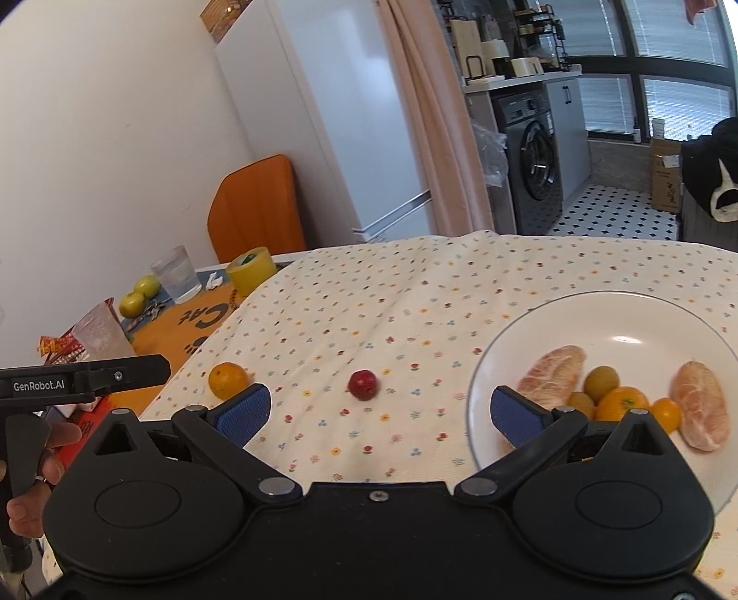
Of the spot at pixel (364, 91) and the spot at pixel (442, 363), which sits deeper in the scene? The spot at pixel (364, 91)
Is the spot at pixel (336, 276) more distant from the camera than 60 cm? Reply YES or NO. NO
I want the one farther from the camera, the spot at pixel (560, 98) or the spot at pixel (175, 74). The spot at pixel (560, 98)
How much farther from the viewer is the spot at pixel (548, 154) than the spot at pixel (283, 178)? 61.0 cm
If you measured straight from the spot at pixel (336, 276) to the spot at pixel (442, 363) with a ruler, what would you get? 24.8 cm
